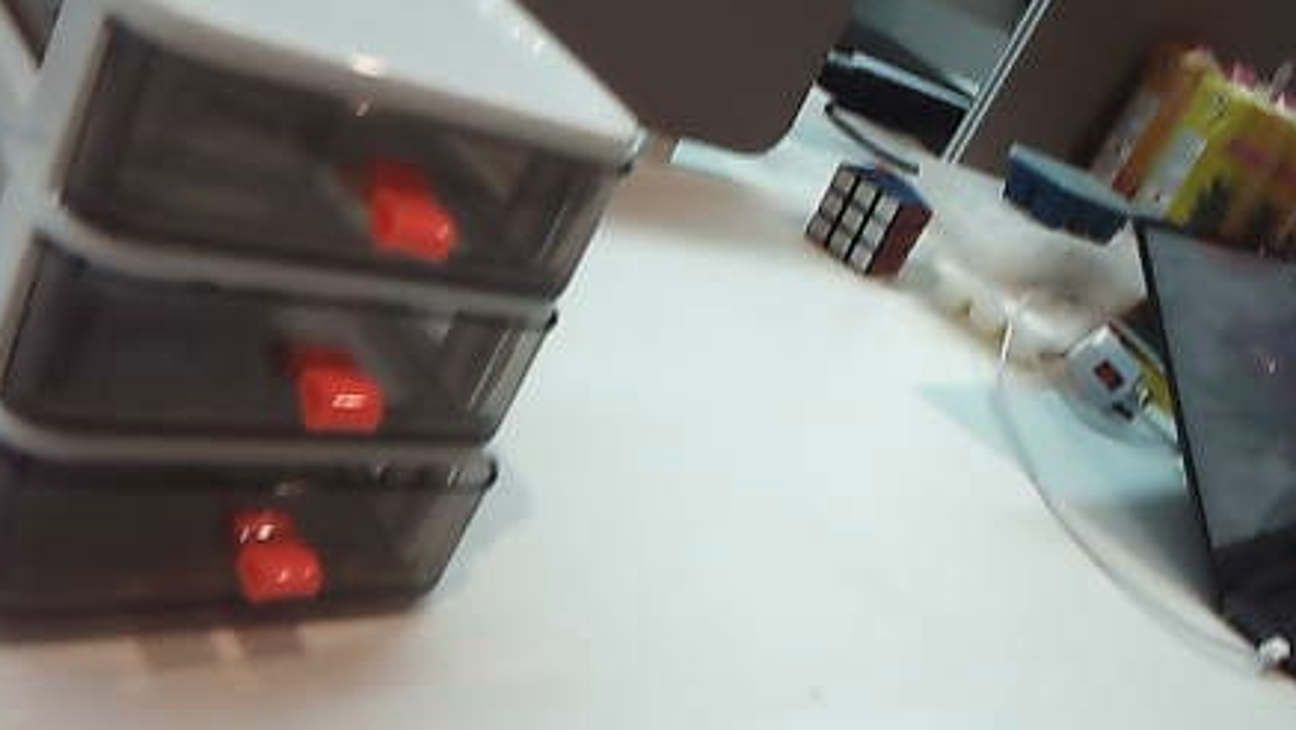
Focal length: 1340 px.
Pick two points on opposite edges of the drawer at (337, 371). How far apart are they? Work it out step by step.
True size ≈ 12.4 cm
Endpoints: (19, 330), (510, 394)
Size in the image = √((510 - 19)² + (394 - 330)²) = 495 px
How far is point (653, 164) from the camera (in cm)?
91.5
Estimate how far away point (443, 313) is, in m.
0.35
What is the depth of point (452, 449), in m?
0.38
